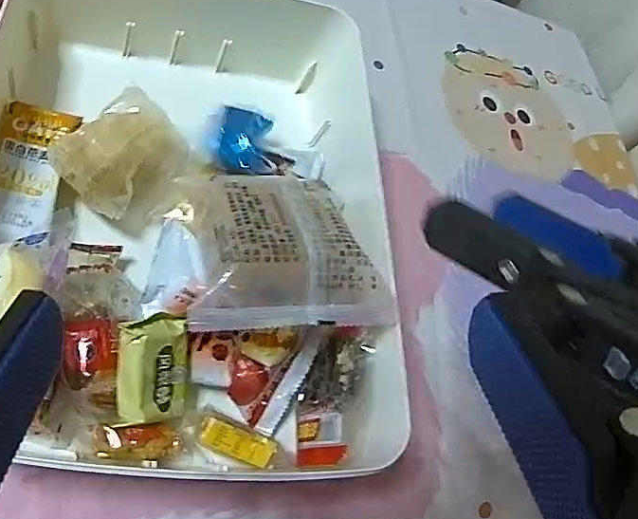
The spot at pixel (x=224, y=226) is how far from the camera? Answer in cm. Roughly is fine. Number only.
30

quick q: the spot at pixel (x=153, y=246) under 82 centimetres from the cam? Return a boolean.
True

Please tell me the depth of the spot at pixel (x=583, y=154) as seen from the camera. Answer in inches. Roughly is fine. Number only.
23

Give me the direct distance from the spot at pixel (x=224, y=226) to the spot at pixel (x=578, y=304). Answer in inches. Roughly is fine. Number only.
8

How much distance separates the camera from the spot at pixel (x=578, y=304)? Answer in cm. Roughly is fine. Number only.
14

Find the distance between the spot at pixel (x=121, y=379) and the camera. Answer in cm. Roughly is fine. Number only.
29

